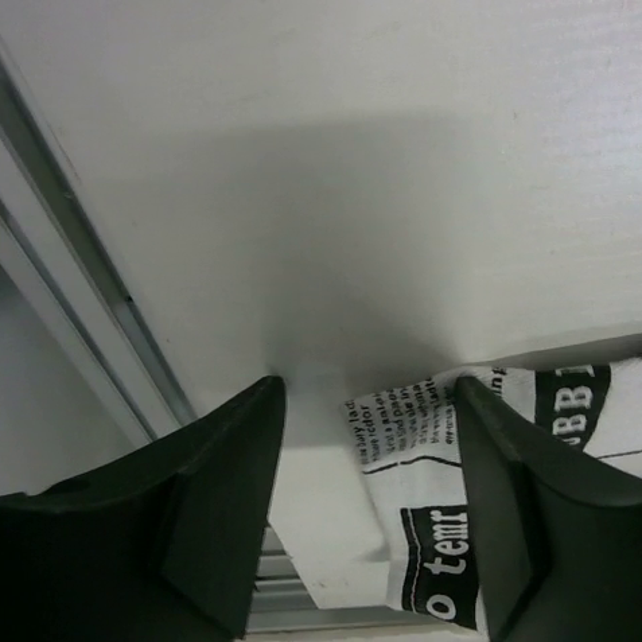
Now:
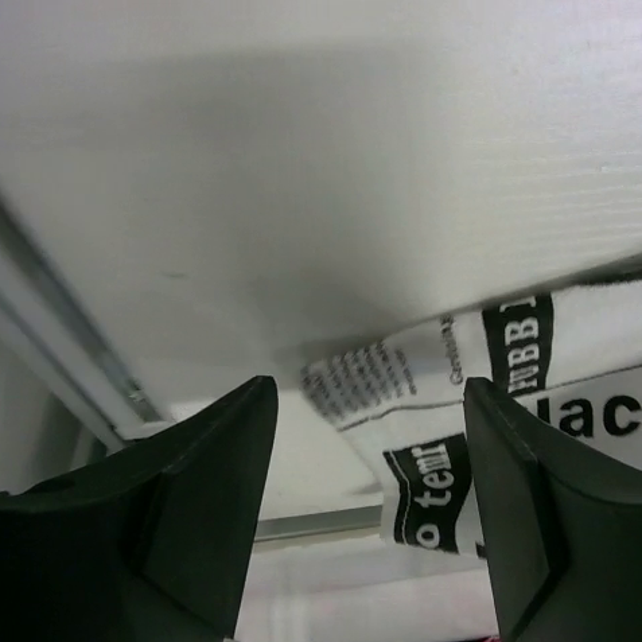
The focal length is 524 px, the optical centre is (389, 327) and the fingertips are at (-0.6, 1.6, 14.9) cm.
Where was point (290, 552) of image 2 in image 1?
[351, 641]
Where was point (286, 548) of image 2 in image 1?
[348, 638]
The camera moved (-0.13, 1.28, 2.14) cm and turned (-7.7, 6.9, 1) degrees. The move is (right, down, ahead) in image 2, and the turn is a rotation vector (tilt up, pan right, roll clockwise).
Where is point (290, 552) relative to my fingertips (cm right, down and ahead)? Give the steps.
In image 1: (351, 641)
Lens distortion: small
With the camera's turn undone = (351, 641) rotated by (7.7, -6.9, -1) degrees = (296, 557)
Disparity in x = 296 - 290 = 6 px, too small to triangulate
Depth by eye ≈ 26.4 cm
Right of the camera = (x - centre x) · depth / focal length = (290 - 389) · 26.4 / 524 = -5.0 cm
Down from the camera = (y - centre y) · depth / focal length = (552 - 327) · 26.4 / 524 = 11.3 cm
From the fingertips = (right, down, depth) - fingertips = (-5.0, 11.3, 26.4) - (-0.6, 1.6, 14.9) = (-4.4, 9.7, 11.5) cm
Between the fingers? no
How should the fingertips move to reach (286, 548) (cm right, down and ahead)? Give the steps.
In image 1: (348, 638)
Lens distortion: small
With the camera's turn undone = (348, 638) rotated by (7.7, -6.9, -1) degrees = (293, 554)
Disparity in x = 293 - 286 = 7 px, too small to triangulate
Depth by eye ≈ 25.9 cm
Right of the camera = (x - centre x) · depth / focal length = (286 - 389) · 25.9 / 524 = -5.1 cm
Down from the camera = (y - centre y) · depth / focal length = (548 - 327) · 25.9 / 524 = 10.9 cm
From the fingertips = (right, down, depth) - fingertips = (-5.1, 10.9, 25.9) - (-0.6, 1.6, 14.9) = (-4.5, 9.3, 11.0) cm
Between the fingers? no
